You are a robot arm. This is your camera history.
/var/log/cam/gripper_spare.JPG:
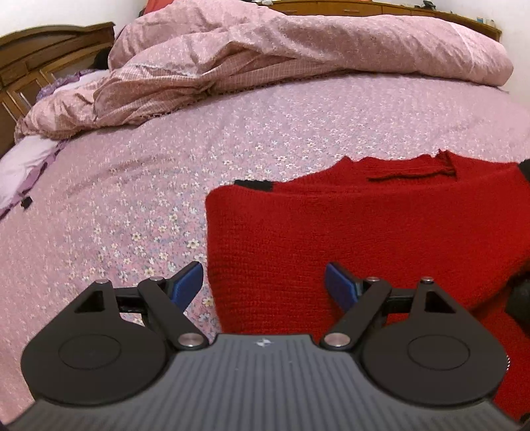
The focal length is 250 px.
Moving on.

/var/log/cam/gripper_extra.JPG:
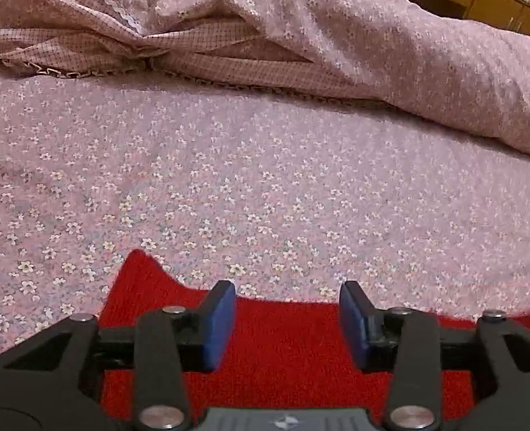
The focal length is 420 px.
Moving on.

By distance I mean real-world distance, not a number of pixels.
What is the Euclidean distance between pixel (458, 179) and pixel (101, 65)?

50.0 cm.

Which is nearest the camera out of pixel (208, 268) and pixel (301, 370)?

Pixel (301, 370).

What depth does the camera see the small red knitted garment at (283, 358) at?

25.1 cm.

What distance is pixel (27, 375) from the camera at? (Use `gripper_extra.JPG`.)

6.8 cm.

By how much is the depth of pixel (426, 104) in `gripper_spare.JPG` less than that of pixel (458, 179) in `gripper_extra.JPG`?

12.6 cm.

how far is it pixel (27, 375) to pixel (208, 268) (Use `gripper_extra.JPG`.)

25.0 cm.

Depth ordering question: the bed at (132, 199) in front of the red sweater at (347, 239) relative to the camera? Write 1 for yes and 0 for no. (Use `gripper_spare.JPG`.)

0

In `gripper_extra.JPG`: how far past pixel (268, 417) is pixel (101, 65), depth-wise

45.1 cm.

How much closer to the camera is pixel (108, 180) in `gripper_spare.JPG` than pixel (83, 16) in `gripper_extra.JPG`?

11.0 cm.

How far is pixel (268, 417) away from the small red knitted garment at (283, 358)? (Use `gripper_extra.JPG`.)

19.7 cm.

